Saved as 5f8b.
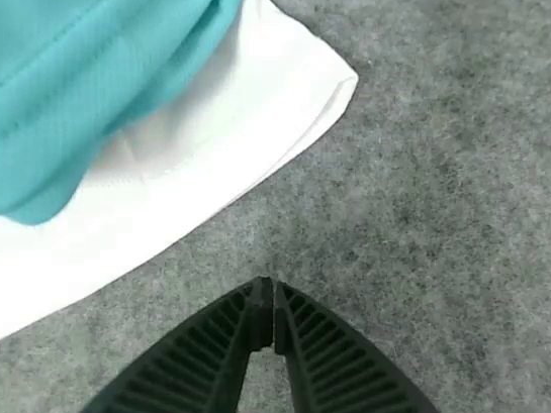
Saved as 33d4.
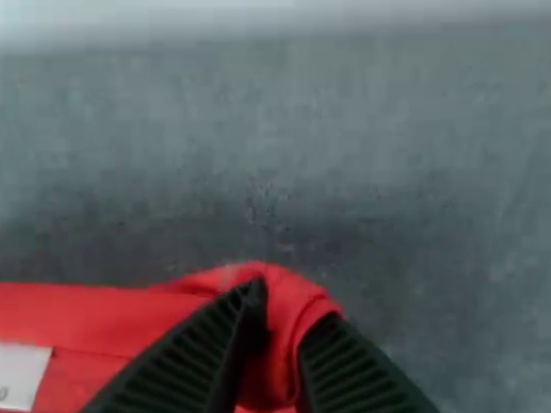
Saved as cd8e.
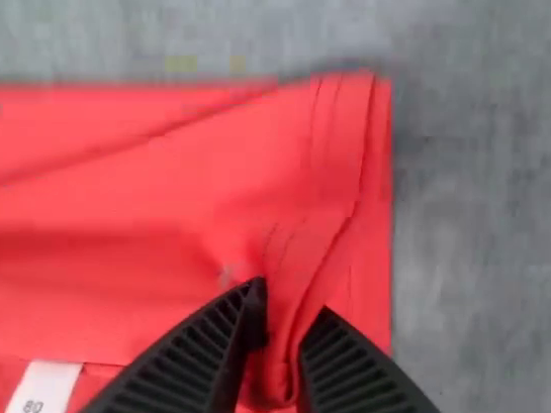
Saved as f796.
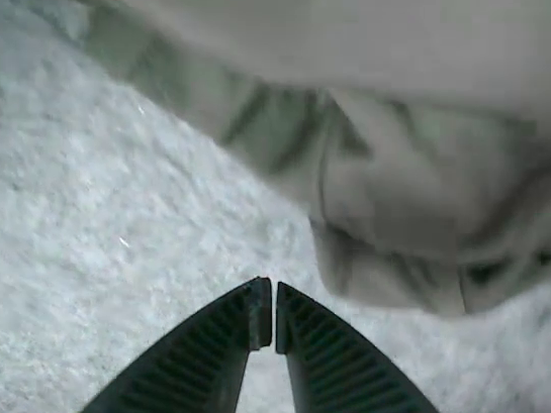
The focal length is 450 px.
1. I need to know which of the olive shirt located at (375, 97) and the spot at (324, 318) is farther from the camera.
olive shirt located at (375, 97)
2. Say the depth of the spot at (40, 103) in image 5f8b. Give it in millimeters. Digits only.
114
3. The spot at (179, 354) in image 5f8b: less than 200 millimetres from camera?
yep
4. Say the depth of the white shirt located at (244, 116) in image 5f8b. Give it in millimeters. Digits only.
145
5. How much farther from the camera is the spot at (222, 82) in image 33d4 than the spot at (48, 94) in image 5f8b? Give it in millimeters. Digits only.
314
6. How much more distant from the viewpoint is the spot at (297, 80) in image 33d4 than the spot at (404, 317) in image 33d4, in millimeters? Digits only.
92
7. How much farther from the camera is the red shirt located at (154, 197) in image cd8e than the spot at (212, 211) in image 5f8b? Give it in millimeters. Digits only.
33
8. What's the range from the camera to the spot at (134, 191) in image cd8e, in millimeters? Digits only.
175
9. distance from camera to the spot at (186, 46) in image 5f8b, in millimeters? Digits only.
135
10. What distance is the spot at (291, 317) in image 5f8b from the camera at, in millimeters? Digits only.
108
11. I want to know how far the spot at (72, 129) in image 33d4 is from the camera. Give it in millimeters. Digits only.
416
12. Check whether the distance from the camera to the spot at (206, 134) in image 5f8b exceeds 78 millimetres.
yep
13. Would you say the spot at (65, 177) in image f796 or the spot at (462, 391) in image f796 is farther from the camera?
spot at (462, 391) in image f796
